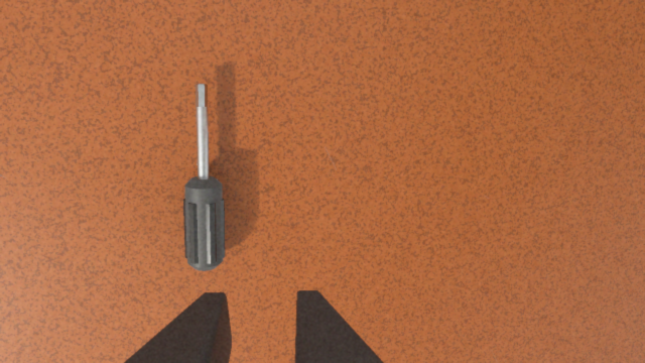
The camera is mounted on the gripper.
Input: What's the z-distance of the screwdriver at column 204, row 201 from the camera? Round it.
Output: 8 in
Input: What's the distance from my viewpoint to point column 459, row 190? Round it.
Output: 10 in
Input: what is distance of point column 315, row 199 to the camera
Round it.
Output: 9 in
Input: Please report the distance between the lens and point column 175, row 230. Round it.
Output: 9 in
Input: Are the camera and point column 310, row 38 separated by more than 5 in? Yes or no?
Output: Yes
